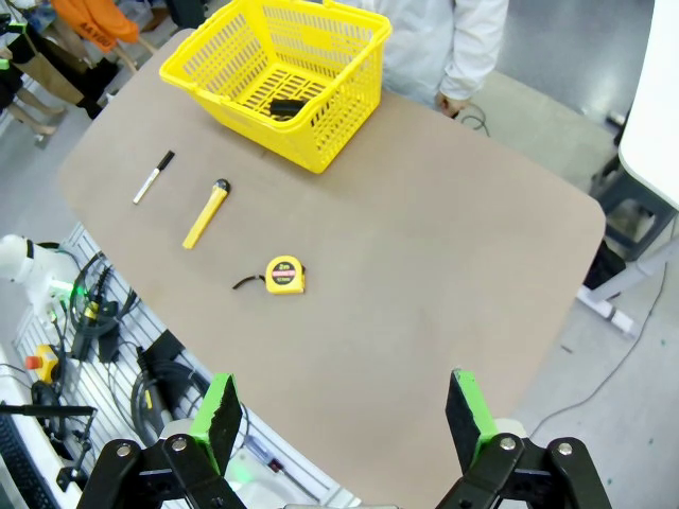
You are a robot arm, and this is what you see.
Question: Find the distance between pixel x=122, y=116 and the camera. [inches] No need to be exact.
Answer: 34 inches.

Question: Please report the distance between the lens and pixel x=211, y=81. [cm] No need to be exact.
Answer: 67 centimeters.

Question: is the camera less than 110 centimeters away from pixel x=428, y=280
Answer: Yes.

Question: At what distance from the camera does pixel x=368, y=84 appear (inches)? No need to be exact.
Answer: 23 inches.

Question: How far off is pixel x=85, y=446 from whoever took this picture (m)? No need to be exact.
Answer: 0.66 meters.

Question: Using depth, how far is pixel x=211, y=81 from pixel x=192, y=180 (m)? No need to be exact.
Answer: 0.20 meters.

